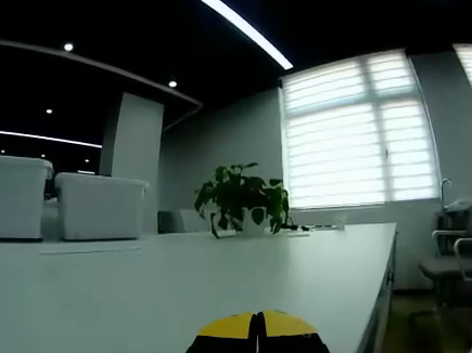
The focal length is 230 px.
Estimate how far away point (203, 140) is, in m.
3.779
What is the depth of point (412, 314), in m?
1.341
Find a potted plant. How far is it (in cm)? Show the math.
Pixel: (247, 203)
Endpoints: (195, 201), (287, 196)
Span in pixels = √((287 - 195)² + (201 - 196)²) = 92 px
Physical span ≈ 40.5 cm
Distance = focal length × physical span / span in pixels = 230 × 40.5 / 92 = 101.2 cm
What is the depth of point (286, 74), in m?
2.931
